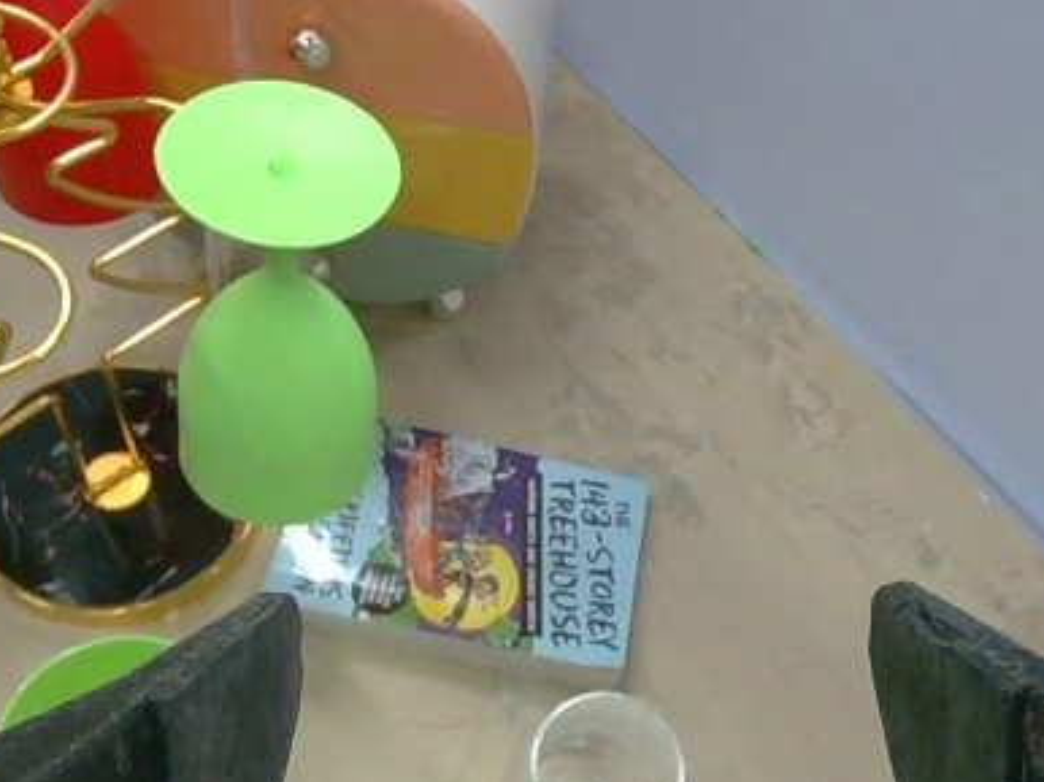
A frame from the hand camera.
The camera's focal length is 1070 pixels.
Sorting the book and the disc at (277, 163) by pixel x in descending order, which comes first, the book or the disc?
the book
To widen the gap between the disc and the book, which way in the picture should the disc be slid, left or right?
left
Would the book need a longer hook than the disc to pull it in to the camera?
yes
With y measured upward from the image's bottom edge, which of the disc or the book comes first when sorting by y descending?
the disc
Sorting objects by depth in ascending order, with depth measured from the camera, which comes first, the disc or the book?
the disc
